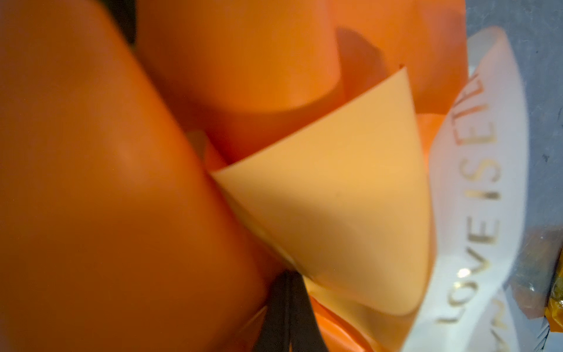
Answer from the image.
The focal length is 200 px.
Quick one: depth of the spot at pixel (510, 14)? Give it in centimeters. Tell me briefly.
The depth of the spot at pixel (510, 14) is 16.7cm.
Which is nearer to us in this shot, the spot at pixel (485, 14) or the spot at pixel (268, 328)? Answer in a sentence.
Of the spot at pixel (485, 14) and the spot at pixel (268, 328), the one in front from the camera's view is the spot at pixel (268, 328).
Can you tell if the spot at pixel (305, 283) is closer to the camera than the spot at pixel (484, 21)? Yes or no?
Yes.
